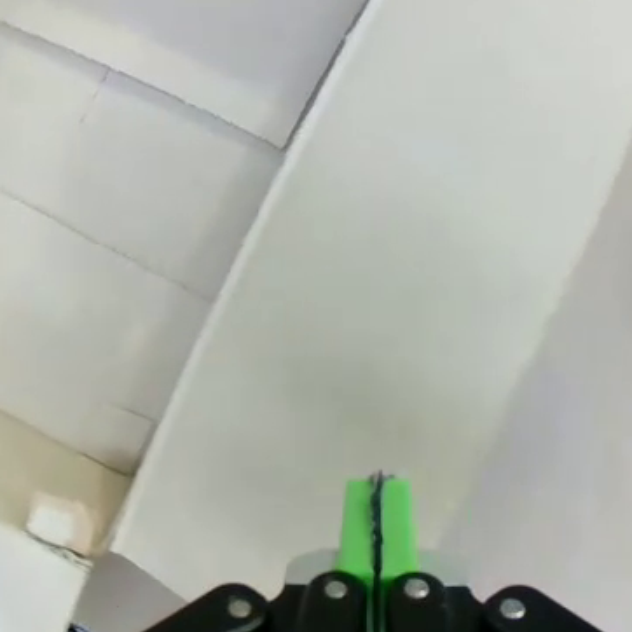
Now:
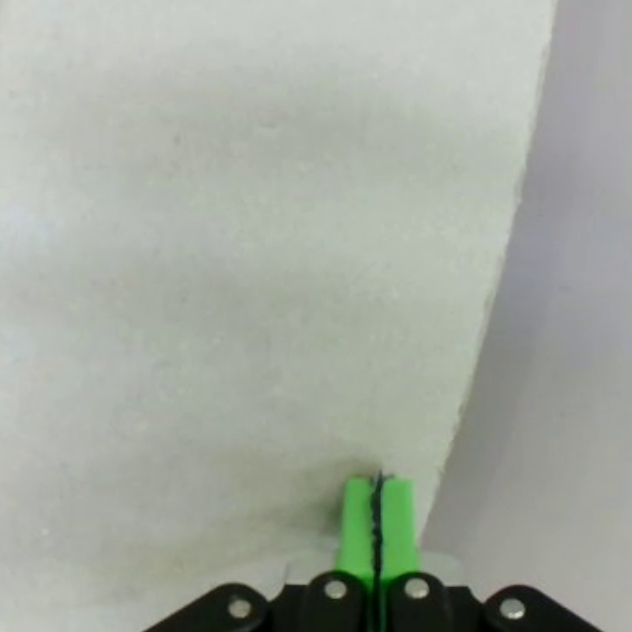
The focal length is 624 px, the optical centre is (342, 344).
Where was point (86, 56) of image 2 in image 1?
[315, 205]
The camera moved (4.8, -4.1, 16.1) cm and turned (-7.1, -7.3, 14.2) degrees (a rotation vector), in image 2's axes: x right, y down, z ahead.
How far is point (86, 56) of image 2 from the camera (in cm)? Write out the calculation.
Match in image 1: (315, 205)
Lens distortion: too large to triangulate
Depth by eye: about 9.7 cm
